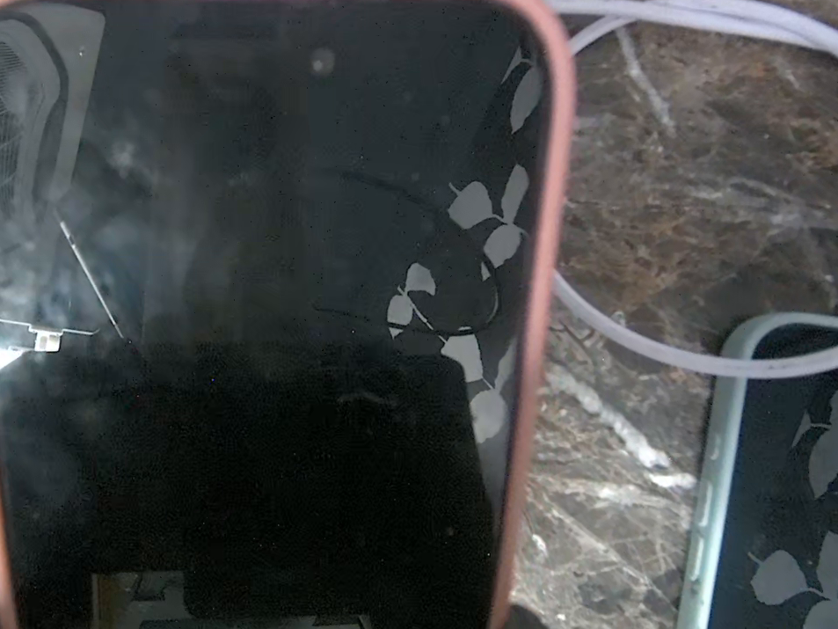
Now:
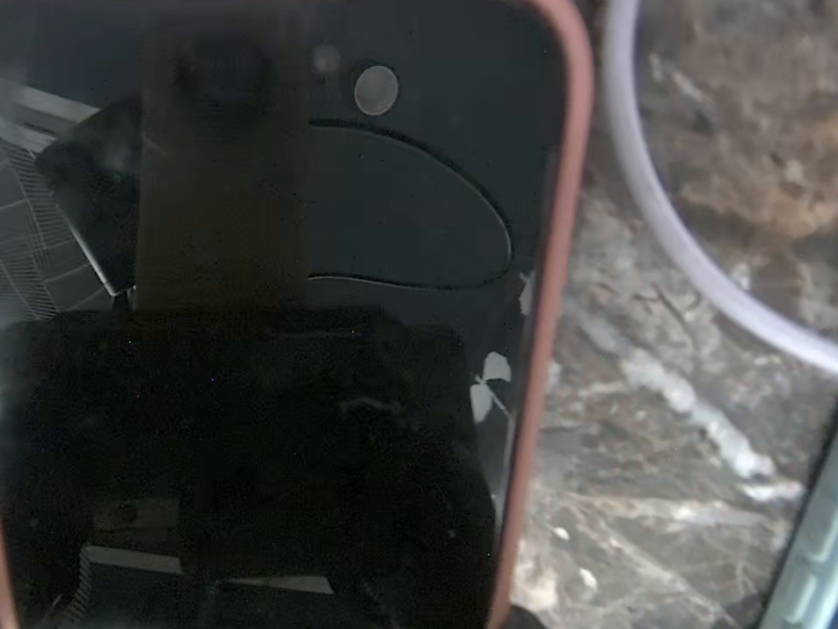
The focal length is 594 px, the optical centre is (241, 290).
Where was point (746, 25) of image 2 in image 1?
[596, 167]
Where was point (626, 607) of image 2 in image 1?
[572, 572]
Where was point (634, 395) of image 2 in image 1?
[556, 397]
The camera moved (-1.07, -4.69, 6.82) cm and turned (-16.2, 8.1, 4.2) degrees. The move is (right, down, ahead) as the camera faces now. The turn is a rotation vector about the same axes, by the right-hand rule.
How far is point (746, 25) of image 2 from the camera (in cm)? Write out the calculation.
In image 1: (596, 167)
Lens distortion: small, but non-square pixels can throw off triangulation
Estimated depth ≈ 10.0 cm
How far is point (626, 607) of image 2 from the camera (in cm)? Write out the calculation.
In image 1: (572, 572)
Lens distortion: small, but non-square pixels can throw off triangulation
Estimated depth ≈ 12.8 cm
